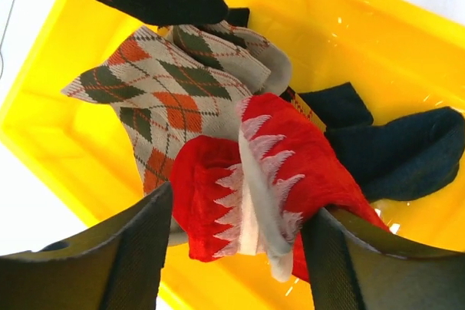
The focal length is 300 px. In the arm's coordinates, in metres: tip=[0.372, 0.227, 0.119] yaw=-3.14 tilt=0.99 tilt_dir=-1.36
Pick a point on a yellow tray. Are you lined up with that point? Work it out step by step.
Yellow tray: pixel (410, 61)
Where the gripper would land if lowered straight down: (273, 182)
Gap right in the picture ≈ 0.102 m
Gap up in the picture ≈ 0.084 m
Picture right, in the arm's axes = (cos(yaw), sin(yaw)) = (cos(-3.14), sin(-3.14)) = (-1.000, -0.002)
Picture up, in the arm's axes = (-sin(yaw), cos(yaw)) = (0.002, -1.000)
Move = gap right · picture right + gap up · picture up = 0.102 · (-1.000, -0.002) + 0.084 · (0.002, -1.000) = (-0.102, -0.084) m
Target = tip + move = (0.372, 0.227) + (-0.102, -0.084) = (0.270, 0.143) m
Length of the move = √((-0.102)² + (-0.084)²) = 0.132 m
Lined up (within 0.02 m)? 0.132 ≥ 0.02, so no
